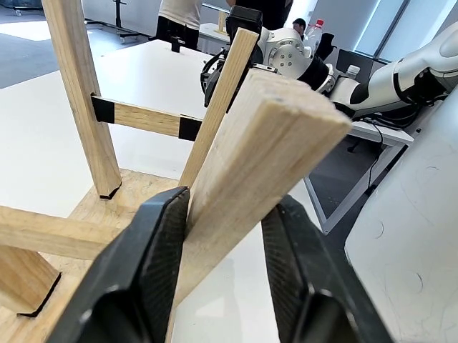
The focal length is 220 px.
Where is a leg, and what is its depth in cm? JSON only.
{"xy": [102, 171], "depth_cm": 25.9}
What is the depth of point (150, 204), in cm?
7.4
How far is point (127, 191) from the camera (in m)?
0.307
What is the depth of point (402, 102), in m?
0.327
